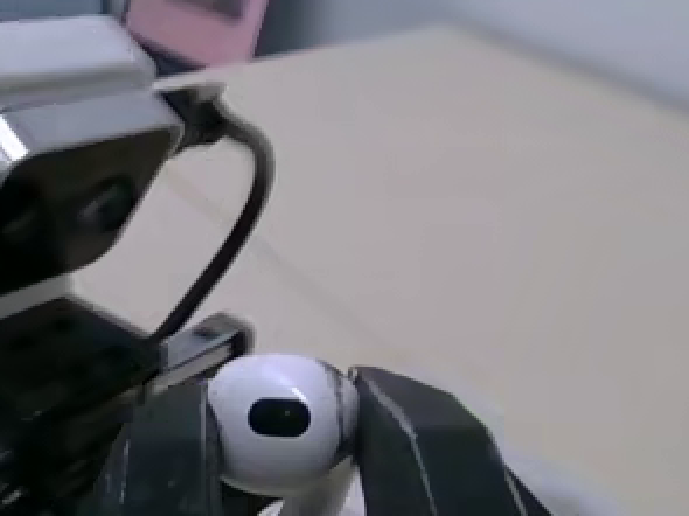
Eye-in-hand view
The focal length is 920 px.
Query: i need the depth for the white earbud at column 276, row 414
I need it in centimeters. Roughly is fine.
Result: 9 centimeters
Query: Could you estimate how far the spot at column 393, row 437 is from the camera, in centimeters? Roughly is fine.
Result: 8 centimeters
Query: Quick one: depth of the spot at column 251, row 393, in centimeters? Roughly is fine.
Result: 9 centimeters
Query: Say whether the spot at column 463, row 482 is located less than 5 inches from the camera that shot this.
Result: yes
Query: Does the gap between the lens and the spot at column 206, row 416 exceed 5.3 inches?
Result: no
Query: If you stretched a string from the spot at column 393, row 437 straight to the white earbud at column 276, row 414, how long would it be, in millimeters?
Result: 15 millimeters
